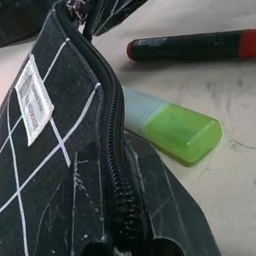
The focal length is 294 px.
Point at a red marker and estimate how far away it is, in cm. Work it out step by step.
Position in the image: (216, 44)
Endpoints: (214, 32), (216, 59)
Size in the image = √((216 - 214)² + (59 - 32)²) = 27 px
Physical size ≈ 1.8 cm
Distance from the camera = focal length · physical size / size in the image = 294 · 1.8 / 27 = 19.6 cm
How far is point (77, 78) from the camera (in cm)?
12.9
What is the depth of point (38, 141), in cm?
14.6
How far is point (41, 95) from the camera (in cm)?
15.9
